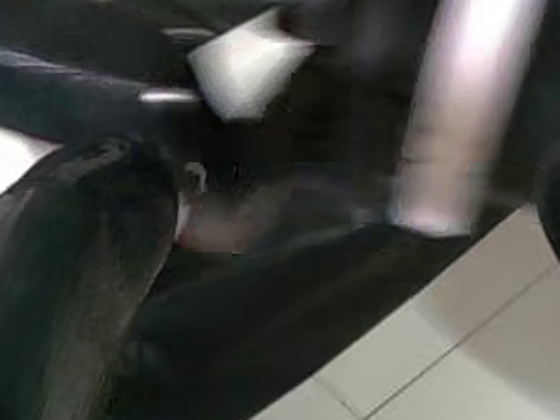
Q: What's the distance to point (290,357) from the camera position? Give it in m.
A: 0.235 m
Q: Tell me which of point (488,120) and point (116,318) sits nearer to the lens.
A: Point (116,318)
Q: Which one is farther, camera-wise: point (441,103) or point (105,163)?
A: Point (441,103)
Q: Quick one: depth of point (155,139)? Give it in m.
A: 0.102 m
